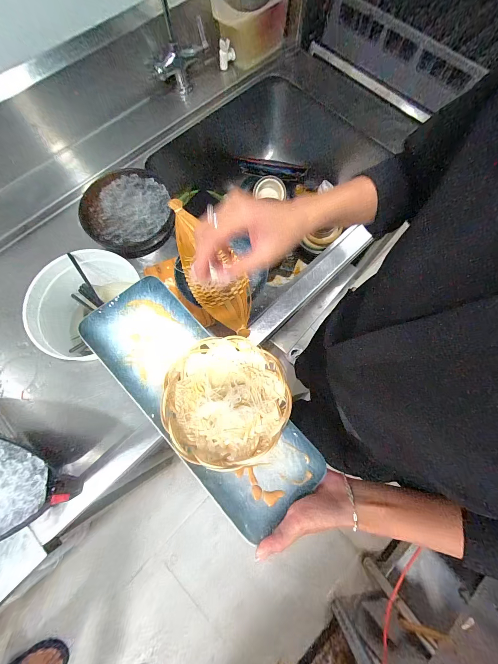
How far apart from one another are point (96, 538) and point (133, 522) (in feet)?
0.476

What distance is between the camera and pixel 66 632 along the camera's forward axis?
105.2 centimetres

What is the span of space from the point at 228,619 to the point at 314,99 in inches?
75.25

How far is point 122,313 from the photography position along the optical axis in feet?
1.183

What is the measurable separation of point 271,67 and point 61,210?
68.6cm

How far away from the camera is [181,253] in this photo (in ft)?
1.656

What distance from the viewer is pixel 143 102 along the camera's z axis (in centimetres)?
67.6

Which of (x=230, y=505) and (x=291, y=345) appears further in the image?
(x=291, y=345)

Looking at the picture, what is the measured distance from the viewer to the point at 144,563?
1.087 meters

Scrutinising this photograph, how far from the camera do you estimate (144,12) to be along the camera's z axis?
1.852 feet

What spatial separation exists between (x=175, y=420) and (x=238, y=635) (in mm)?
1299

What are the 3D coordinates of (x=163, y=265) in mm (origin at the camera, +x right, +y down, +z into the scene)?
(-180, -139, 558)

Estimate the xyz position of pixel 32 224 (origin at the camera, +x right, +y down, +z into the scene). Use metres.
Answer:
(-0.484, -0.240, 0.596)

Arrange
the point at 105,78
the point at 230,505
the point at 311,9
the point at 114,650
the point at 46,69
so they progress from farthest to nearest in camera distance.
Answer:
1. the point at 114,650
2. the point at 311,9
3. the point at 105,78
4. the point at 46,69
5. the point at 230,505

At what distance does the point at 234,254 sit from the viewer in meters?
0.265

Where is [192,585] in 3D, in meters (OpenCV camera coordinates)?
(-0.231, 1.034, 1.083)

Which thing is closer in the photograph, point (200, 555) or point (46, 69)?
point (46, 69)

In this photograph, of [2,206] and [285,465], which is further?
[2,206]

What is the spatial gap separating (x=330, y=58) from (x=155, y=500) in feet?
5.522

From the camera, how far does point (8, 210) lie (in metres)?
0.613

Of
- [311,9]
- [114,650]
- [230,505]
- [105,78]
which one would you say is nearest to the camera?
[230,505]

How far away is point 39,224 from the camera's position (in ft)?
1.962

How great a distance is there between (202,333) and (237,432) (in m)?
0.134
